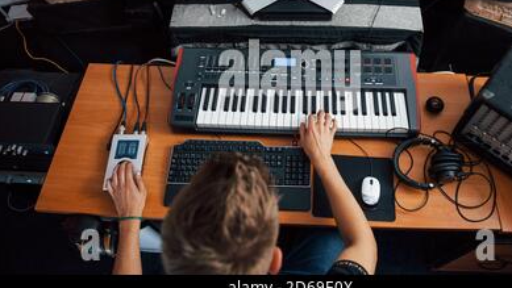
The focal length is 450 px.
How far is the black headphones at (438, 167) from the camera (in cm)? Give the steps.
Edge pixels: (392, 161), (465, 161)
Actual size ≈ 20.4 cm
Size in the image = 465 − 392 = 73 px
Depth = focal length × actual size ÷ size in the image = 450 × 20.4 ÷ 73 = 125.8 cm
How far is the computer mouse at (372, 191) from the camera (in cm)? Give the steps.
Edge pixels: (370, 176), (370, 206)
Actual size ≈ 8.4 cm
Size in the image = 206 − 176 = 30 px
Depth = focal length × actual size ÷ size in the image = 450 × 8.4 ÷ 30 = 126.0 cm
